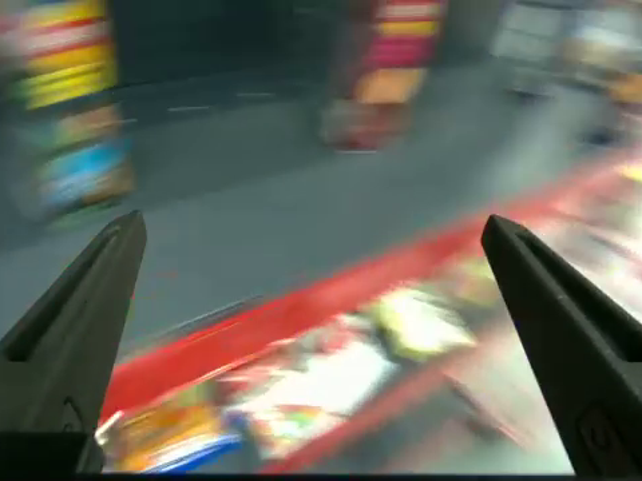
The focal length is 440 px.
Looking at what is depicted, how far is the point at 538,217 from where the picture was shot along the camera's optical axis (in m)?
0.51

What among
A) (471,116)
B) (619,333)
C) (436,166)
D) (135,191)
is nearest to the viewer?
(619,333)

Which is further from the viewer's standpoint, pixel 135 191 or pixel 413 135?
pixel 413 135

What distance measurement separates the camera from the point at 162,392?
11.28 inches

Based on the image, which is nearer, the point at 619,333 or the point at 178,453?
the point at 619,333

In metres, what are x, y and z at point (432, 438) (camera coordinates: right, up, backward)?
(0.275, -0.495, -1.105)

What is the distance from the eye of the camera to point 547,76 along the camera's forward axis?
0.66 m

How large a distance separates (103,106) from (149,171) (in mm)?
122

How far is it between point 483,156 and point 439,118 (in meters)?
0.10

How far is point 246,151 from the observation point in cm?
47.9

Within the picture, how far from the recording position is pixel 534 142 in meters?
0.58

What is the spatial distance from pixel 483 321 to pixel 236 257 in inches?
26.14

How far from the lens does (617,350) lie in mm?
91

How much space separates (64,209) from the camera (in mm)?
355

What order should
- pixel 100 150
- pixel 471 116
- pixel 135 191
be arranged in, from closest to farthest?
pixel 100 150, pixel 135 191, pixel 471 116

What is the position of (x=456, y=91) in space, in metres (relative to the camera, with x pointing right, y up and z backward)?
(0.200, 0.222, -0.675)

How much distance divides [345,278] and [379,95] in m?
0.21

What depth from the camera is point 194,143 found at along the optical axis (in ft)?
1.56

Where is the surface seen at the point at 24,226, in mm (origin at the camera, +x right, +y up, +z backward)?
(-254, 12, -354)

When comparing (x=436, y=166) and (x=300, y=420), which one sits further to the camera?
(x=300, y=420)

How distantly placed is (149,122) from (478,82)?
51.1 cm

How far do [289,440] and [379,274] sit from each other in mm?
381

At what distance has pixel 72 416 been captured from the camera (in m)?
0.08
